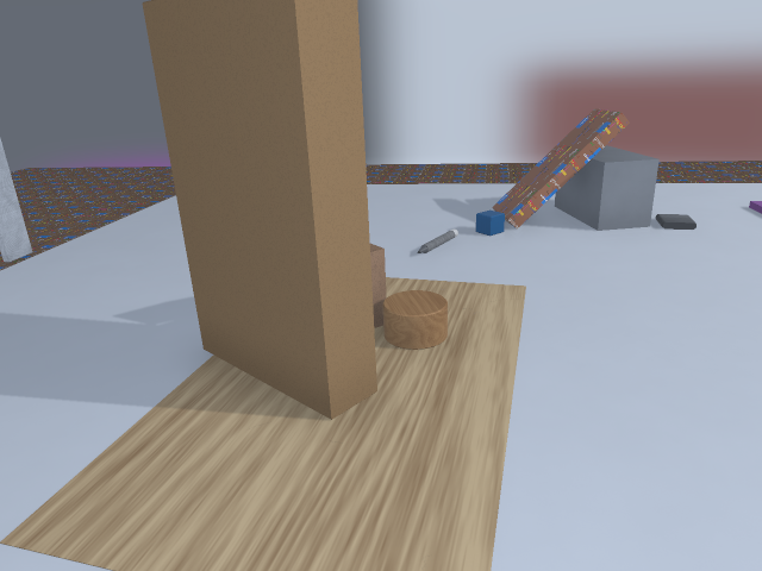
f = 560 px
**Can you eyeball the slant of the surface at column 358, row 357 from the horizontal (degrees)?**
90

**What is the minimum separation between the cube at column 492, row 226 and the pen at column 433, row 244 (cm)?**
3.0

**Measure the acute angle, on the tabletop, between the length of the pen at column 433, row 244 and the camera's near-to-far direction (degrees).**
36

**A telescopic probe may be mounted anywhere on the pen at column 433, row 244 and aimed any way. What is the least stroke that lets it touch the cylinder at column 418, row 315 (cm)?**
16.7

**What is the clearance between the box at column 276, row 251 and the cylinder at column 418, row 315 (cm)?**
5.5

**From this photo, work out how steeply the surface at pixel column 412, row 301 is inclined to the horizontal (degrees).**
0

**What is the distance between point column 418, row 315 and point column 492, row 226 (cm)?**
30.5

